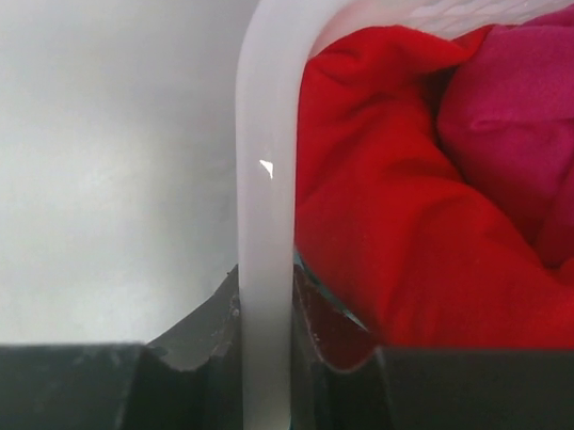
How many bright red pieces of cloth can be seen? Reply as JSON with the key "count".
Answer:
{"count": 1}
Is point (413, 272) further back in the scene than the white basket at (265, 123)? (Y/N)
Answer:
Y
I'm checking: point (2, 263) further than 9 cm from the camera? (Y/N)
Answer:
Y
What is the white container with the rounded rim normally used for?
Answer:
Holding laundry or other items
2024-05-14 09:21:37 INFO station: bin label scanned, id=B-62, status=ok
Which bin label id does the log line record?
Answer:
The log line records bin label id B-62.
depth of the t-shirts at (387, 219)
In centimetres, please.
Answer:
14.1 cm
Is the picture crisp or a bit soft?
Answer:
A bit soft
